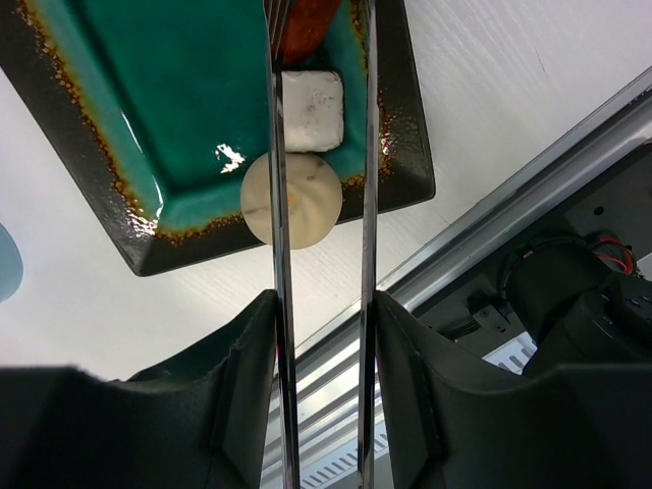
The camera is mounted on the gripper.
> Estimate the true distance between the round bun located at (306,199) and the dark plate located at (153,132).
roughly 105 millimeters
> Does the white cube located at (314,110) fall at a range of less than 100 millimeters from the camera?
nope
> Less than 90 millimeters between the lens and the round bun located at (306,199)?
nope
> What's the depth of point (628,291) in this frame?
roughly 189 millimeters
